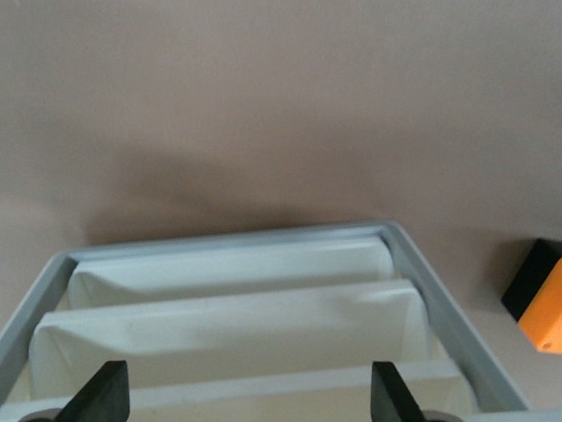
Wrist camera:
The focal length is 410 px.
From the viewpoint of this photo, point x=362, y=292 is 0.275 meters away.
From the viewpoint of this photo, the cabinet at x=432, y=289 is 0.269 meters away.
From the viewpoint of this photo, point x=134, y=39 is 0.276 meters away.
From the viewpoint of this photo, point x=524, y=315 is 0.369 meters away.
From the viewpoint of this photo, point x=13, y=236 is 0.338 meters away.
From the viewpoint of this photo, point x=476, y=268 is 0.379 meters away.
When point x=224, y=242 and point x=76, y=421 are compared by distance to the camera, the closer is point x=76, y=421.
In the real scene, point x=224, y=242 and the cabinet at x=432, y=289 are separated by 0.161 meters, point to point.
